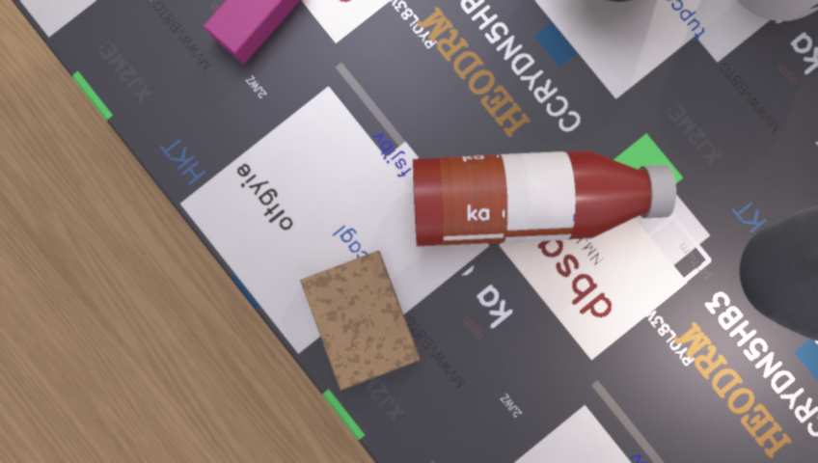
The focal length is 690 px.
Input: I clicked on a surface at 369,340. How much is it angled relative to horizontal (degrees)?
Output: 0°
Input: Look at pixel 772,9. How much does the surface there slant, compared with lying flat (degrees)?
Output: 90°
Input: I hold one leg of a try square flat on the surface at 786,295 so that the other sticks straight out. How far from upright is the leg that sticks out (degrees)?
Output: 86°
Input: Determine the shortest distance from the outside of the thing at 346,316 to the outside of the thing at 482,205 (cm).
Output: 2 centimetres
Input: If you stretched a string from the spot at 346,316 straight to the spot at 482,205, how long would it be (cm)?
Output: 10 centimetres
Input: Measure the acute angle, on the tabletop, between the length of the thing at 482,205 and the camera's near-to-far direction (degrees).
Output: 89°
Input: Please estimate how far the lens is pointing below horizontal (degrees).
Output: 87°
